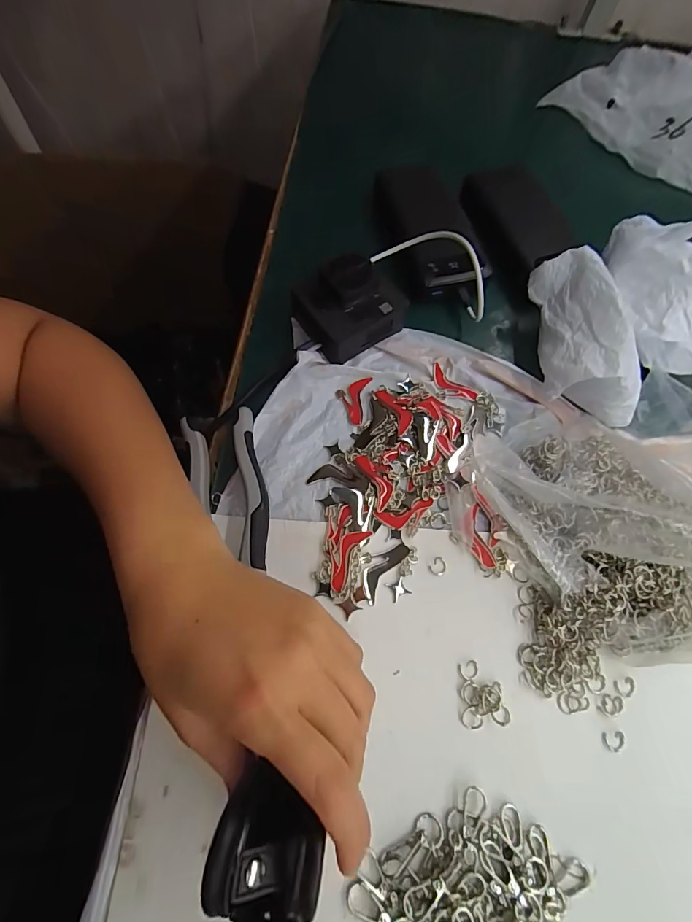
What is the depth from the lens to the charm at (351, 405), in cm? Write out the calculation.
Opposite edges: (369, 377), (358, 427)
Physical size across the line of sight: about 4.3 cm
Size in the image = sqrt((369 - 358)^2 + (427 - 377)^2) = 51 px
Focal length: about 410 px
Depth = focal length * physical size / size in the image = 410 * 4.3 / 51 = 34.6 cm
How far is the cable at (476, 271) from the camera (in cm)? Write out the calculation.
Opposite edges: (371, 256), (482, 319)
Physical size across the line of sight: about 10.6 cm
Size in the image = sqrt((482 - 371)^2 + (319 - 256)^2) = 128 px
Depth = focal length * physical size / size in the image = 410 * 10.6 / 128 = 34.0 cm
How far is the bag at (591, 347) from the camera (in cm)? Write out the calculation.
Opposite edges: (575, 248), (608, 426)
Physical size across the line of sight: about 14.7 cm
Size in the image = sqrt((608 - 575)^2 + (426 - 248)^2) = 181 px
Depth = focal length * physical size / size in the image = 410 * 14.7 / 181 = 33.3 cm
